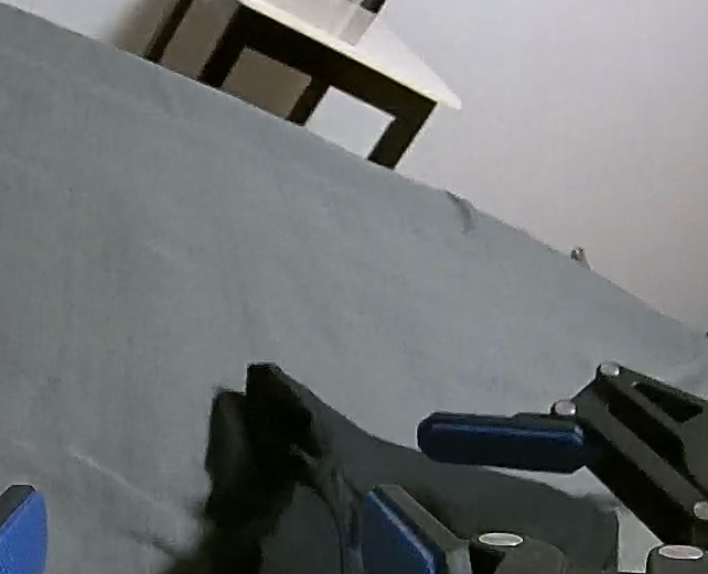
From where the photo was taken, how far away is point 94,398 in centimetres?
27.8

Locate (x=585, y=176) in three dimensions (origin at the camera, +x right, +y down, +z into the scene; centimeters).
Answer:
(60.5, -28.3, 209.2)

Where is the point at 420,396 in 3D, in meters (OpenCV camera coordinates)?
(0.034, 0.054, 0.413)

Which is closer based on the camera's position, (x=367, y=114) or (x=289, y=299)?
(x=289, y=299)

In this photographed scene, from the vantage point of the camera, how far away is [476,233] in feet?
2.125

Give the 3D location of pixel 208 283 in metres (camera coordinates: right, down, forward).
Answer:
(-0.066, -0.002, 0.378)

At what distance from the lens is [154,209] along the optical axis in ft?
1.312

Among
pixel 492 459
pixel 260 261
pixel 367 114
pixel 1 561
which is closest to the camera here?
pixel 1 561

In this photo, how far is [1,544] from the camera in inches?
4.05

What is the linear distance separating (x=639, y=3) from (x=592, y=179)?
0.480m

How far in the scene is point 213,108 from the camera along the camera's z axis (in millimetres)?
535

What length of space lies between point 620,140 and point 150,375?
1953 millimetres

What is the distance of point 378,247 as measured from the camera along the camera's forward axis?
516 mm

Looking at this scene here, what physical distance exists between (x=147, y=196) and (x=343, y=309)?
11.6cm

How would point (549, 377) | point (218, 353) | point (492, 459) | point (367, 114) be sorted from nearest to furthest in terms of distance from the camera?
point (492, 459) → point (218, 353) → point (549, 377) → point (367, 114)

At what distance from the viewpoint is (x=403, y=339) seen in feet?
1.470

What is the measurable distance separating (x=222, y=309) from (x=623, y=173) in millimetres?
1940

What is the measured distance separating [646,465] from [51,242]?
24.4cm

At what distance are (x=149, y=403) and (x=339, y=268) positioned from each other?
19.1 centimetres

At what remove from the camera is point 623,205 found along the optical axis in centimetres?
218.7

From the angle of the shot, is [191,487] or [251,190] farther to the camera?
[251,190]

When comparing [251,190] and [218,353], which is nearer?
[218,353]

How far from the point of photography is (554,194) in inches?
82.70
